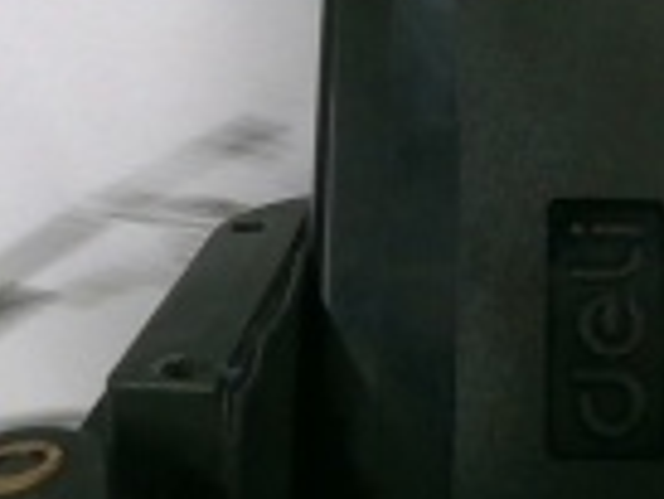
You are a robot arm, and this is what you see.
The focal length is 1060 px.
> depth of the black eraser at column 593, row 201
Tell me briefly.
The black eraser at column 593, row 201 appears at a camera distance of 7.4 centimeters.
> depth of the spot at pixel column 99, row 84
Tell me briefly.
The spot at pixel column 99, row 84 appears at a camera distance of 12.1 centimeters.
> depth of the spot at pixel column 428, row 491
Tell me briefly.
The spot at pixel column 428, row 491 appears at a camera distance of 7.3 centimeters.
